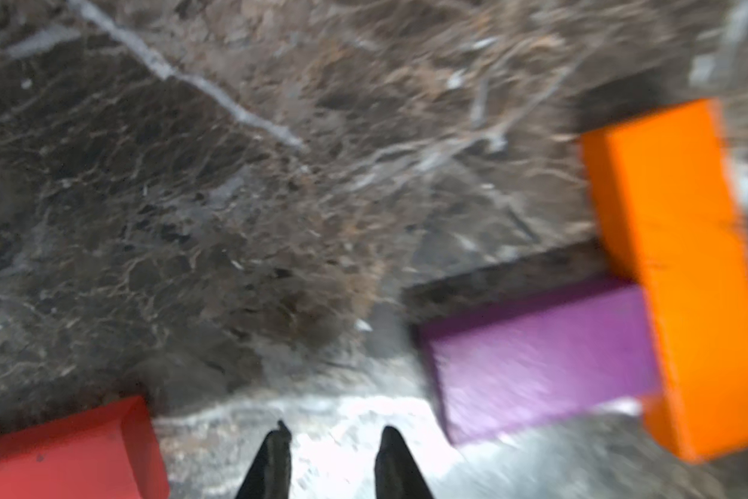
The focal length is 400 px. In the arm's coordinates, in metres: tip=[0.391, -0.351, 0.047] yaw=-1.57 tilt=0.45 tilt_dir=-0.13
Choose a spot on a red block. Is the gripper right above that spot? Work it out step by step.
Red block: pixel (23, 492)
Spot straight below the gripper: (321, 398)
Gap right in the picture ≈ -0.077 m
Gap up in the picture ≈ -0.015 m
Picture right, in the arm's axes = (cos(yaw), sin(yaw)) = (cos(-1.57), sin(-1.57)) = (0.001, -1.000)
Picture up, in the arm's axes = (-sin(yaw), cos(yaw)) = (1.000, 0.001)
Move = gap right · picture right + gap up · picture up = -0.077 · (0.001, -1.000) + (-0.015) · (1.000, 0.001) = (-0.015, 0.077) m
Target = tip + move = (0.391, -0.351) + (-0.015, 0.077) = (0.376, -0.274) m
Distance to move = √((-0.015)² + 0.077²) = 0.078 m
Lined up (within 0.02 m)? 0.078 ≥ 0.02, so no
